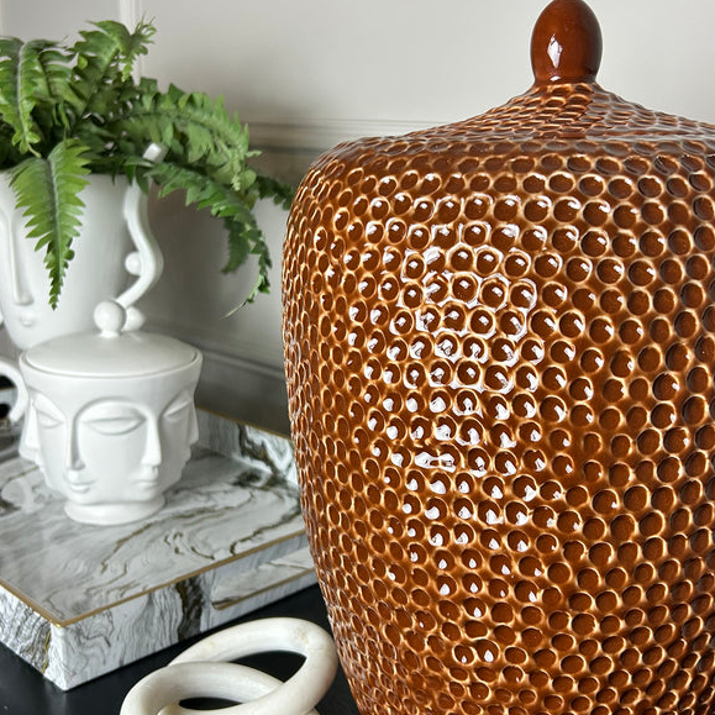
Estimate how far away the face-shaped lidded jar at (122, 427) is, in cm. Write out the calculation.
Edges: (111, 300), (111, 525)
Real size ≈ 18.8 cm
Apparent size = 525 - 300 = 225 px
Focal length ≈ 960 px
Depth = focal length × real size / apparent size = 960 × 18.8 / 225 = 80.2 cm
